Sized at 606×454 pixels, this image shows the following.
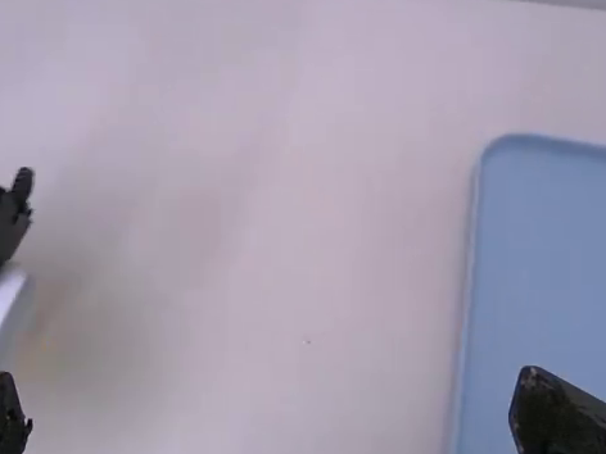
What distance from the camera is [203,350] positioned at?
0.939ft

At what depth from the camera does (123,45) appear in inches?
16.63

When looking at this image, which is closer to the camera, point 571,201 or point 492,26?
point 571,201

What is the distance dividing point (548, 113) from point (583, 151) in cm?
4.2

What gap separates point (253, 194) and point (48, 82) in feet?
0.691

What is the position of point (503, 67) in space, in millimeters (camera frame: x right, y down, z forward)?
(159, -127, 408)

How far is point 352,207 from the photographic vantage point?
33.8 centimetres

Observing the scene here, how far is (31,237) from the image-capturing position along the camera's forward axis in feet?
1.060

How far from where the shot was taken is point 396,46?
1.378 ft

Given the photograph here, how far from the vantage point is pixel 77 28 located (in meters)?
0.435

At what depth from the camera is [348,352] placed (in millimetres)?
287

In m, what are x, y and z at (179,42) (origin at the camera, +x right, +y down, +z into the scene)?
(-0.107, -0.160, 0.424)

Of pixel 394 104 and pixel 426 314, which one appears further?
pixel 394 104

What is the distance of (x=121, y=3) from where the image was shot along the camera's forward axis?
454 mm

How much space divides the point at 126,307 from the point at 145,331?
21 millimetres

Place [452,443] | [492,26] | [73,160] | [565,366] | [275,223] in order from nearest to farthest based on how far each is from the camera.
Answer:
[452,443]
[565,366]
[275,223]
[73,160]
[492,26]

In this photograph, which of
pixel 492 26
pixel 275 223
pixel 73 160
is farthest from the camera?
pixel 492 26

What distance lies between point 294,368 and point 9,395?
0.670ft

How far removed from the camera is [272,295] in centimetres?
30.5

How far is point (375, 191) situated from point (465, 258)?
0.235 ft

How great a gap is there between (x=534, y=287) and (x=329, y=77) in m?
0.215

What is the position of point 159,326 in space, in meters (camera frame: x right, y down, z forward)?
(-0.085, 0.059, 0.294)

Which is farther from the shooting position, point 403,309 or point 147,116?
point 147,116
